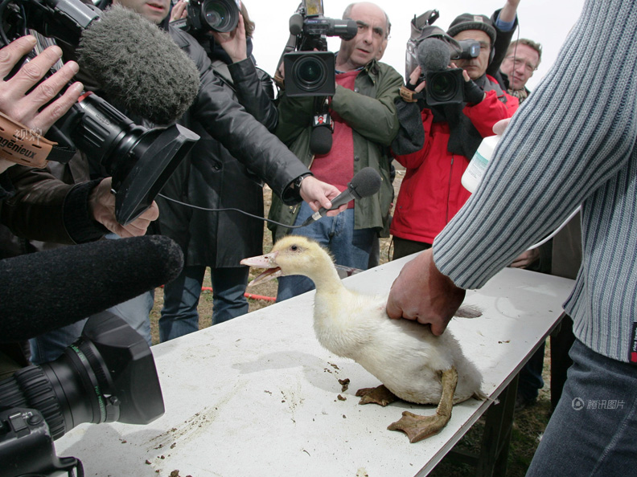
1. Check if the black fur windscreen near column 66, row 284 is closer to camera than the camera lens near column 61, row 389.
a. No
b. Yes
b. Yes
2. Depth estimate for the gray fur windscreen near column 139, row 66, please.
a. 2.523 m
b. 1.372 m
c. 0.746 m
c. 0.746 m
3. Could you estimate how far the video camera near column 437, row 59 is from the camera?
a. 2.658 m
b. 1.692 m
b. 1.692 m
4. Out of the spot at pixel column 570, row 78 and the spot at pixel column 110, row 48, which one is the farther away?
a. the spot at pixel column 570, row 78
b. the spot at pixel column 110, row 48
b. the spot at pixel column 110, row 48
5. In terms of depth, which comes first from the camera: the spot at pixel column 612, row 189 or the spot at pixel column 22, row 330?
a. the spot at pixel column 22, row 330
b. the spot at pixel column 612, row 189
a. the spot at pixel column 22, row 330
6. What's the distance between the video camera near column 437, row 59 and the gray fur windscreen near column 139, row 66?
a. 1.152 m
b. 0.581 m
a. 1.152 m
